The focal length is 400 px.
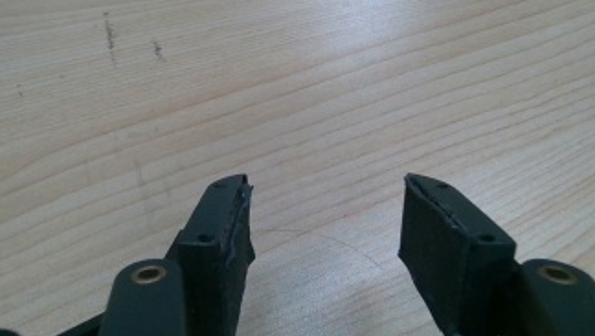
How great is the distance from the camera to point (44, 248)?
0.14 m

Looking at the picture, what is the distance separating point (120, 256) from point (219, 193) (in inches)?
2.63

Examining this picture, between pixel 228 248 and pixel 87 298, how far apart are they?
7.9cm

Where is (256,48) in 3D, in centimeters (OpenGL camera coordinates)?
(-2.0, 5.7, -19.4)

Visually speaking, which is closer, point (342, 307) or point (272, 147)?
point (342, 307)

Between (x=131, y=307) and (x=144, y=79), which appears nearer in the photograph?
(x=131, y=307)

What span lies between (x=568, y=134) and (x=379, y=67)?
0.08 metres

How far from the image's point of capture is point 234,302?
8.2 centimetres

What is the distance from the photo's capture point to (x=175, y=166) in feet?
0.51

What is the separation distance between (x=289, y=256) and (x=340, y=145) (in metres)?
0.05

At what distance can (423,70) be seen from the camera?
188 millimetres

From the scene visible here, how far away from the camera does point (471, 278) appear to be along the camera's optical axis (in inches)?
2.88

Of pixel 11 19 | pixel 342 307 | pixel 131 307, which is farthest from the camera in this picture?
pixel 11 19

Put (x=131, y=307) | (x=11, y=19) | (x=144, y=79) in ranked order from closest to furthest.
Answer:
(x=131, y=307) → (x=144, y=79) → (x=11, y=19)

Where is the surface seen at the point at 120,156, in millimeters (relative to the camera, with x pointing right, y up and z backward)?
(-71, 4, -158)

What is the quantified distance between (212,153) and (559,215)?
0.437ft

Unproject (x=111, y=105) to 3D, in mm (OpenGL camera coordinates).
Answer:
(-82, 27, -172)

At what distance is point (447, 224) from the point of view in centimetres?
7.9

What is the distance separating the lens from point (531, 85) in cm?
18.5

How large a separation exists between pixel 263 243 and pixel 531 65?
5.99 inches

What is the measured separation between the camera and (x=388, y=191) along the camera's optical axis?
15.2 centimetres

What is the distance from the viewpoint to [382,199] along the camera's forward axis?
0.494 feet

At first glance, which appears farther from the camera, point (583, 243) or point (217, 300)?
point (583, 243)
